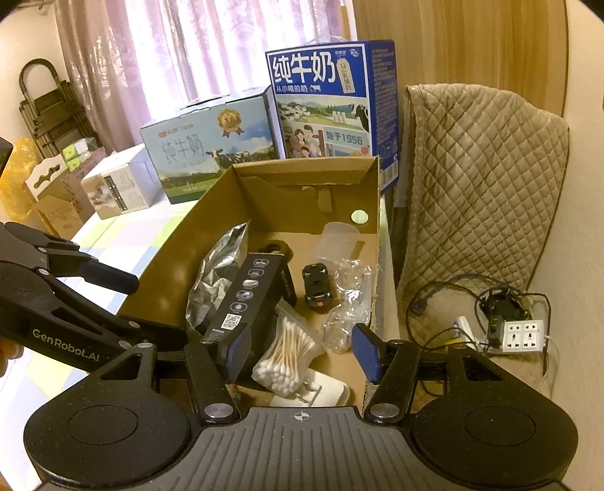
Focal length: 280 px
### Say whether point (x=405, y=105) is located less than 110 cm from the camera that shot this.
Yes.

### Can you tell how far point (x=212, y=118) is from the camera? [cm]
46.4 cm, roughly.

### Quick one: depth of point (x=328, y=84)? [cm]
Point (x=328, y=84) sits about 39.3 cm away.

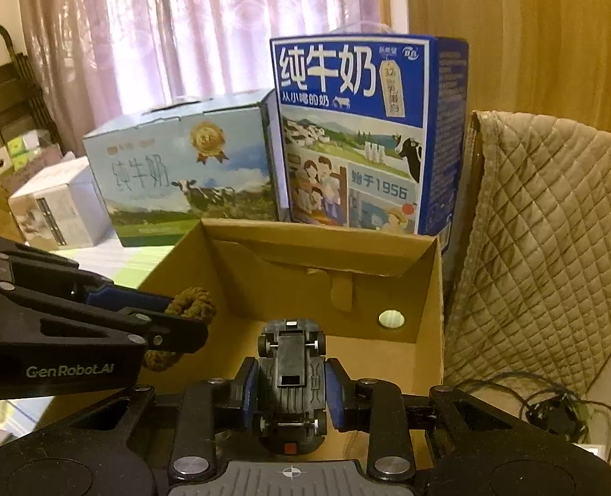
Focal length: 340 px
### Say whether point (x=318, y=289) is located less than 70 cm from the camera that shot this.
Yes.

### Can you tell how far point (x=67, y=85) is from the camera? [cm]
134.5 cm, roughly.

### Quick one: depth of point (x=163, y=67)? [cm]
Point (x=163, y=67) sits about 123.9 cm away.

